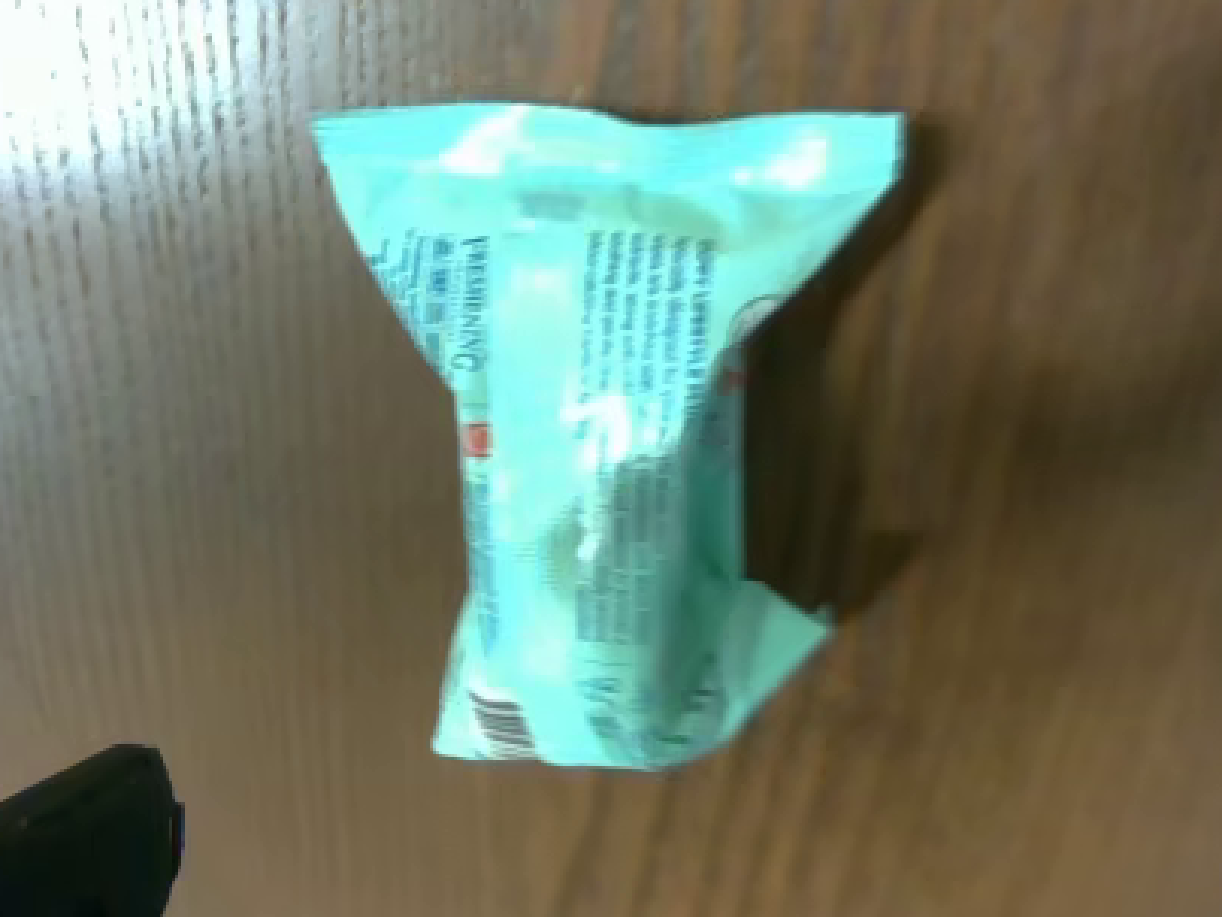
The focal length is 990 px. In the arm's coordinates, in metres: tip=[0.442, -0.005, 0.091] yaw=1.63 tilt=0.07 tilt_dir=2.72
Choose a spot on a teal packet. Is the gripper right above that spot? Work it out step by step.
Teal packet: pixel (588, 243)
Spot straight below the gripper: (622, 550)
Offset right in the picture ≈ -0.005 m
Offset up in the picture ≈ 0.042 m
Picture right, in the arm's axes = (cos(yaw), sin(yaw)) = (cos(1.63), sin(1.63)) = (-0.059, 0.998)
Picture up, in the arm's axes = (-sin(yaw), cos(yaw)) = (-0.998, -0.059)
Move = offset right × picture right + offset up × picture up = -0.005 × (-0.059, 0.998) + 0.042 × (-0.998, -0.059) = (-0.042, -0.007) m
Goal = tip + move = (0.442, -0.005) + (-0.042, -0.007) = (0.400, -0.012) m
Length of the move = √((-0.042)² + (-0.007)²) = 0.043 m
Lined up (within 0.02 m)? 0.043 ≥ 0.02, so no
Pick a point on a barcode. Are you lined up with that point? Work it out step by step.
Barcode: pixel (500, 718)
Spot straight below the gripper: (622, 550)
Offset right in the picture ≈ -0.020 m
Offset up in the picture ≈ -0.037 m
Picture right, in the arm's axes = (cos(yaw), sin(yaw)) = (cos(1.63), sin(1.63)) = (-0.059, 0.998)
Picture up, in the arm's axes = (-sin(yaw), cos(yaw)) = (-0.998, -0.059)
Move = offset right × picture right + offset up × picture up = -0.020 × (-0.059, 0.998) + (-0.037) × (-0.998, -0.059) = (0.038, -0.018) m
Goal = tip + move = (0.442, -0.005) + (0.038, -0.018) = (0.480, -0.023) m
Length of the move = √(0.038² + (-0.018)²) = 0.042 m
Lined up (within 0.02 m)? 0.042 ≥ 0.02, so no
